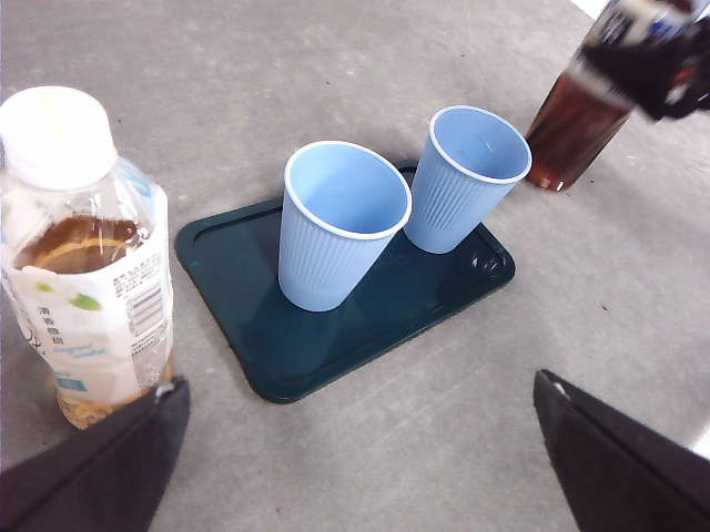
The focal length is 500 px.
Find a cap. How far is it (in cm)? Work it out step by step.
Pixel: (56, 130)
Endpoints: (49, 87), (65, 189)
Apparent span = √((65 − 49)² + (189 − 87)²) = 103 px
Real span ≈ 3.2 cm
Distance = focal length × real span ÷ apparent span = 500 × 3.2 ÷ 103 = 15.5 cm
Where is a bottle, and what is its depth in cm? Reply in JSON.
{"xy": [84, 218], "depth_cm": 17.3}
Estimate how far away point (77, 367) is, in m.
0.221
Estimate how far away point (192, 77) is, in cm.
50.5
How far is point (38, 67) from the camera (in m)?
0.456
